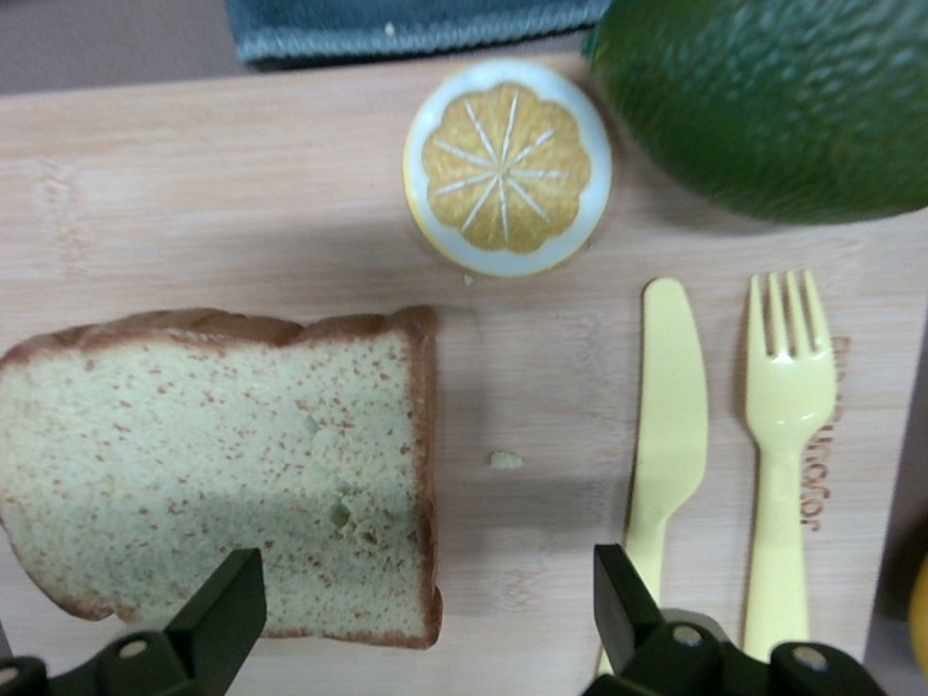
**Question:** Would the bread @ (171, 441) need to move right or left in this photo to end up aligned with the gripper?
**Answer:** right

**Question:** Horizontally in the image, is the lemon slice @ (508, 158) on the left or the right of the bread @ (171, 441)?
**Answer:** right

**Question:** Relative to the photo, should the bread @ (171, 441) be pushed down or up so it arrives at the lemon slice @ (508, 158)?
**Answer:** up

